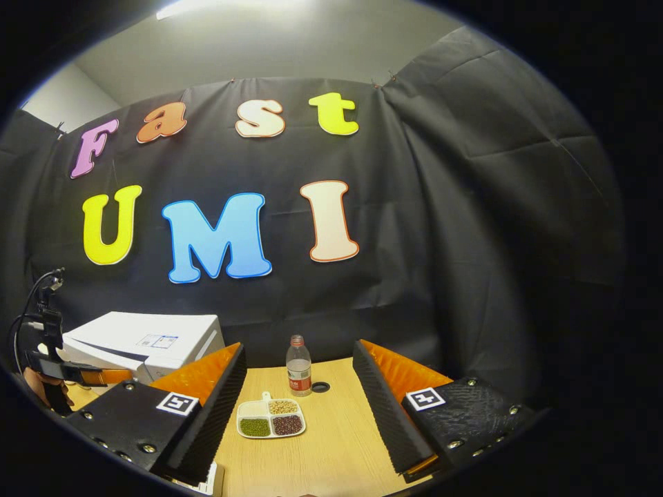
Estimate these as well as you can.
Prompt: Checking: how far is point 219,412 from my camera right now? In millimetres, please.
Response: It's about 65 millimetres away.

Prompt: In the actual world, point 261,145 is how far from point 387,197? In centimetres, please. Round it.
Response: approx 49 centimetres

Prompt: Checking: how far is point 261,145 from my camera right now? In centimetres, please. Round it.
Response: About 67 centimetres from the camera.

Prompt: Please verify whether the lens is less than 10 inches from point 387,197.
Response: no

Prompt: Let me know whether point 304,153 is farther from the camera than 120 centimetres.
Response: no

